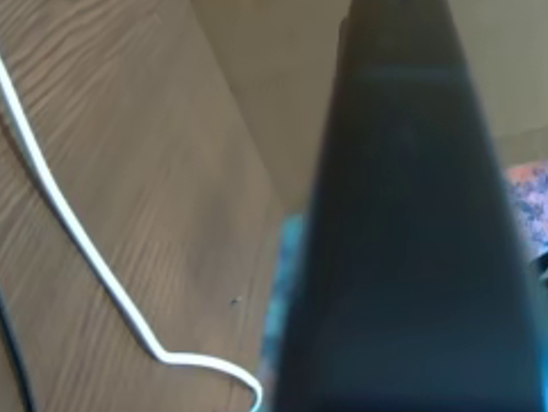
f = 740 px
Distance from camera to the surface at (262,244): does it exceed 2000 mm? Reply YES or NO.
NO
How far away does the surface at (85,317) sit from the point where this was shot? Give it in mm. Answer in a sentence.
Measured from the camera, the surface at (85,317) is 529 mm away.
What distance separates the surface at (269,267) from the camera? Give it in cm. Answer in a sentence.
From the viewpoint of this photo, the surface at (269,267) is 91 cm away.
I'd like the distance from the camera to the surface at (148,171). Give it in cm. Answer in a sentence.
The camera sees the surface at (148,171) at a depth of 67 cm.
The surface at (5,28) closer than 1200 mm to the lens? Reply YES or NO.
YES
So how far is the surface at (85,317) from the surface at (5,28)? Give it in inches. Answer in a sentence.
A straight line from the surface at (85,317) to the surface at (5,28) would be 8 in long.
